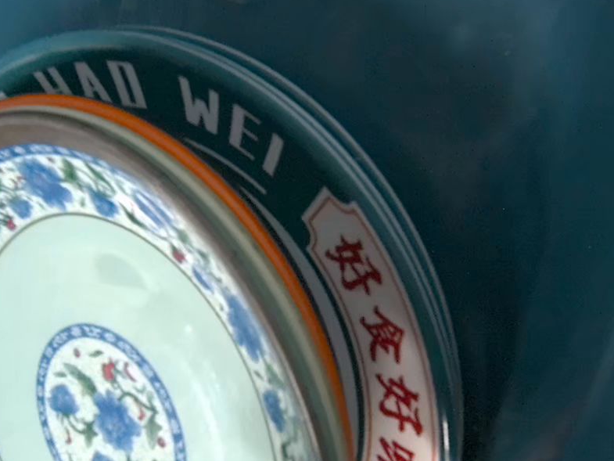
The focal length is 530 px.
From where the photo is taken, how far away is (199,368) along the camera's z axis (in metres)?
0.110

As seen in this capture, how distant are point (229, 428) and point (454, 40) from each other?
3.66 inches

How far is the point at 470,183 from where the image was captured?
0.128m

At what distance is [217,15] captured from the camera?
5.61 inches

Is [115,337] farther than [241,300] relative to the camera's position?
Yes

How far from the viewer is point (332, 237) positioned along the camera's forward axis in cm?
11.7

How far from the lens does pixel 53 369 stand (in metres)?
0.135

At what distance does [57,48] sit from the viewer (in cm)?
13.2

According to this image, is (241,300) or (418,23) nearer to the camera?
(241,300)

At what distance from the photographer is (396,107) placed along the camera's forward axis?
0.130 metres

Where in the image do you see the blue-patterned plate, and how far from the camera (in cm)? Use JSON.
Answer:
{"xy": [113, 399], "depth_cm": 12.6}

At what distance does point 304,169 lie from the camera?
0.377 ft

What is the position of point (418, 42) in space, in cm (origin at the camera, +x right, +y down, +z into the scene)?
(2.5, -3.8, 12.6)

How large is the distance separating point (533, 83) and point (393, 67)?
3.0 cm

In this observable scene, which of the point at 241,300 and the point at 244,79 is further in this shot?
the point at 244,79

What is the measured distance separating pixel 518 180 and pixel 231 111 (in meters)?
0.066

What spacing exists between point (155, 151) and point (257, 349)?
40 millimetres

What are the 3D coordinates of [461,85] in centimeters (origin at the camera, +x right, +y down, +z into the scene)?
(3.4, -2.9, 12.4)
